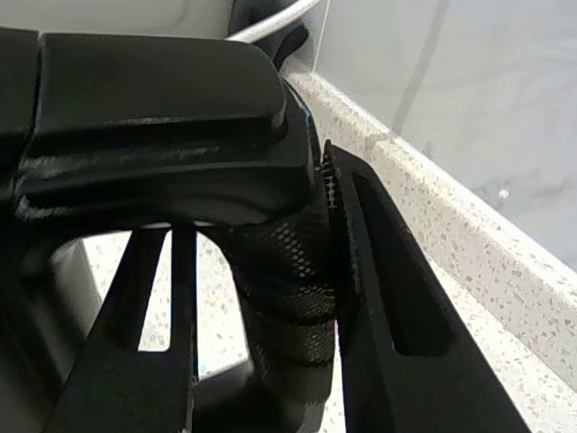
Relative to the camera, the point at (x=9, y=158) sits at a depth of 7.5 centimeters.
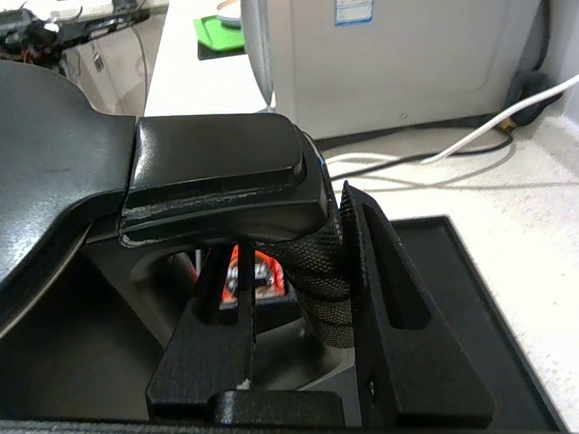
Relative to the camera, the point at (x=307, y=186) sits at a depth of 8.3 centimeters.
